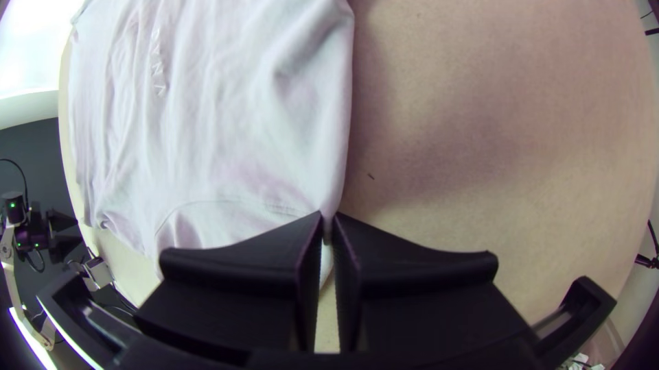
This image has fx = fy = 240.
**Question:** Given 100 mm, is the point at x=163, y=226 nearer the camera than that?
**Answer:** no

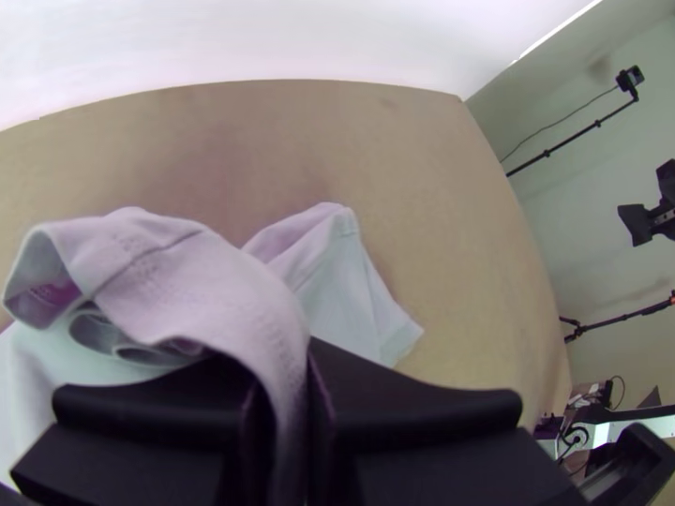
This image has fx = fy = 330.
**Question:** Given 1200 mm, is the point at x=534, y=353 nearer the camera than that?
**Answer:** yes

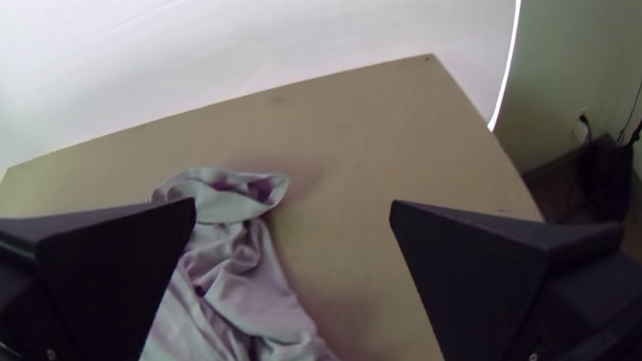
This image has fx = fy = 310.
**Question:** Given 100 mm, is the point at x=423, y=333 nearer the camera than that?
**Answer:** no

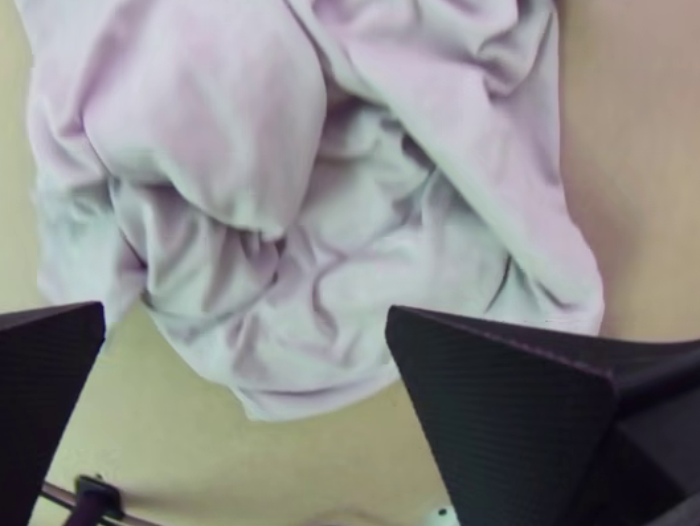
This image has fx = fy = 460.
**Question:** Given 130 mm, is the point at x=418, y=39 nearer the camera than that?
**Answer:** no

